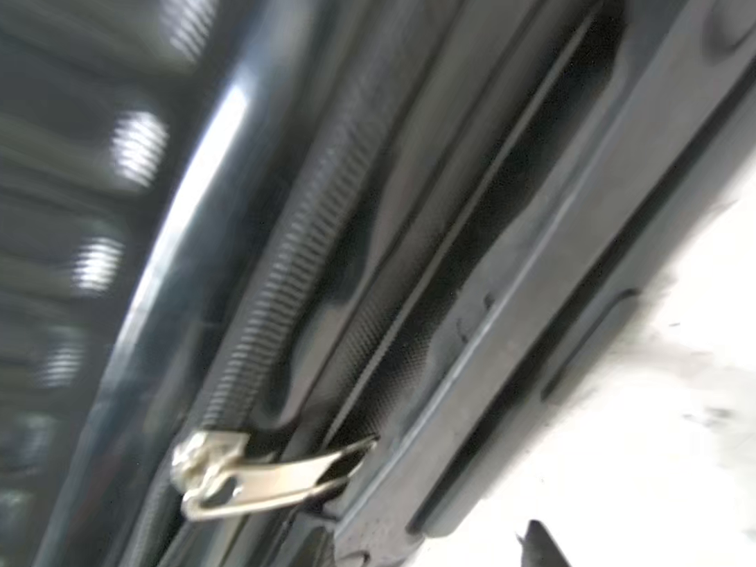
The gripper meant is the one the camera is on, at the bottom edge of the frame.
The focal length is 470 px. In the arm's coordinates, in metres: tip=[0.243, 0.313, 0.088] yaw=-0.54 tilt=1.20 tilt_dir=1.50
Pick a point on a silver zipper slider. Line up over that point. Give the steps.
Silver zipper slider: at (228, 486)
Spot straight below the gripper: (615, 562)
Error right in the image ≈ -0.023 m
Error up in the image ≈ 0.012 m
Image right, in the arm's axes = (cos(yaw), sin(yaw)) = (cos(-0.54), sin(-0.54)) = (0.858, -0.514)
Image up, in the arm's axes = (-sin(yaw), cos(yaw)) = (0.514, 0.858)
Move = error right · image right + error up · image up = -0.023 · (0.858, -0.514) + 0.012 · (0.514, 0.858) = (-0.014, 0.022) m
Target = tip + move = (0.243, 0.313) + (-0.014, 0.022) = (0.229, 0.335) m
Distance to move = √((-0.014)² + 0.022²) = 0.026 m
Lined up to begin with (within 0.02 m)? 0.026 ≥ 0.02, so no
